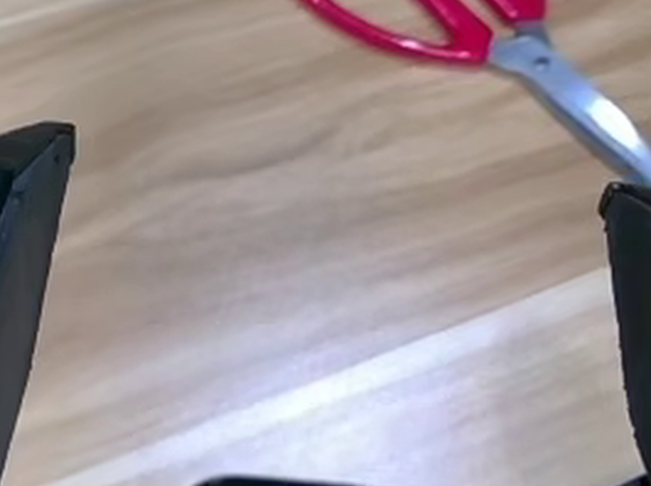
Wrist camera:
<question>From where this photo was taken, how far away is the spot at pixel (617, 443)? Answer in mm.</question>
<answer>251 mm.</answer>
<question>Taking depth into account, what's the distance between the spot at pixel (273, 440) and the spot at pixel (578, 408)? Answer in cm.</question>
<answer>7.8 cm.</answer>
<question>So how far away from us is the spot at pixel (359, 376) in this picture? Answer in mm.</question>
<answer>254 mm.</answer>
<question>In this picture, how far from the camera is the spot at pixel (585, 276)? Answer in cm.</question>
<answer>26.8 cm.</answer>
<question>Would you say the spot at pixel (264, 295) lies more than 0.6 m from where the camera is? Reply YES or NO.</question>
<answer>NO.</answer>
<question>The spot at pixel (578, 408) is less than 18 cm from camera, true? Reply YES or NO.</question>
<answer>NO.</answer>
